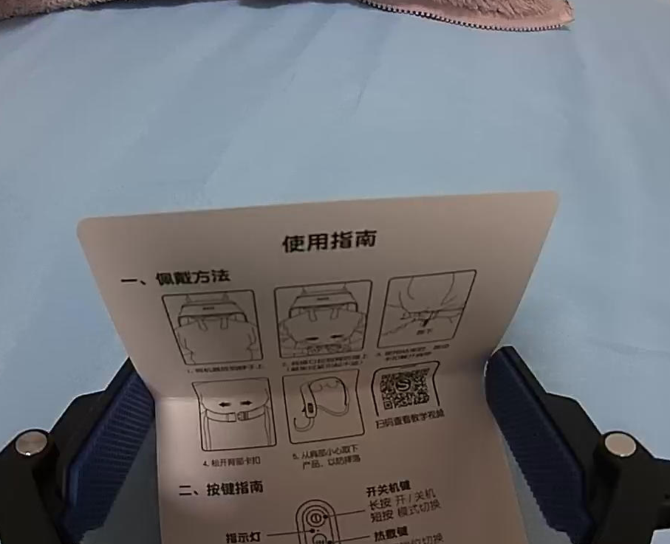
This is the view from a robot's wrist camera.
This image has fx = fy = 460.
From where this photo was taken, how far away is the point at (x=664, y=105)?
Answer:
8.3 inches
What's the camera's distance to the point at (x=616, y=397)?
Answer:
4.9 inches
How far away from the viewer does the point at (x=534, y=133) sit?
Answer:
7.3 inches
For the point at (x=422, y=83) and the point at (x=456, y=188), whose distance to the camera is larger?
Answer:
the point at (x=422, y=83)
I want to know how far the point at (x=74, y=310) is from the camera.
Answer:
5.2 inches
Please tell me the depth of the point at (x=606, y=348) as seen from the camera.
Answer:
5.2 inches
